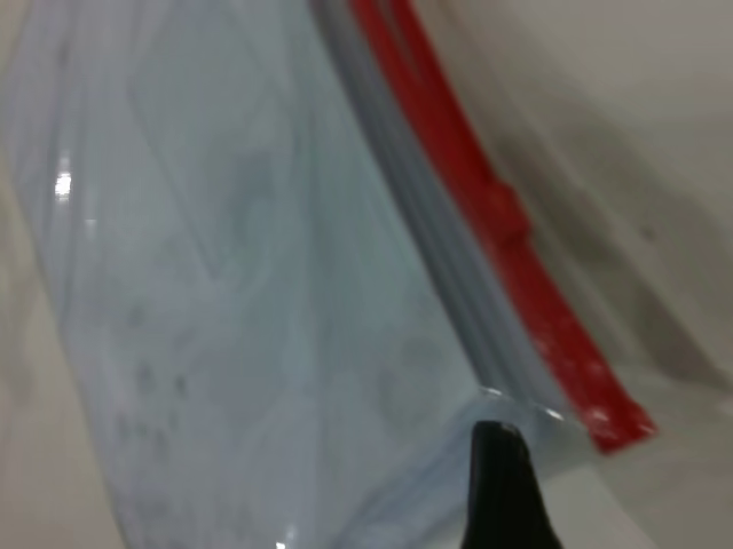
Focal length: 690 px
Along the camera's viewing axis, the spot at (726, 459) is 12.5cm out.
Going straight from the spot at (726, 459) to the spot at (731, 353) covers 1.9cm.
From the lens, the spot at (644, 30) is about 12.8cm away.
